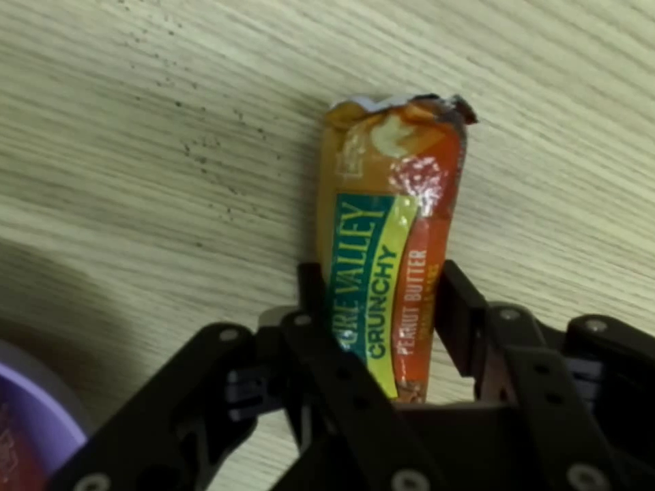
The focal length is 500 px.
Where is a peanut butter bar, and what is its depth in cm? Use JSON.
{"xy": [391, 255], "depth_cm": 14.2}
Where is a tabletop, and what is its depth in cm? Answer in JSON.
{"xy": [50, 137], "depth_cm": 15.2}
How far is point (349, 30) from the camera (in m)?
0.15
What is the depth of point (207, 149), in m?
0.16
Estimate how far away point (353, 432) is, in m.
0.08
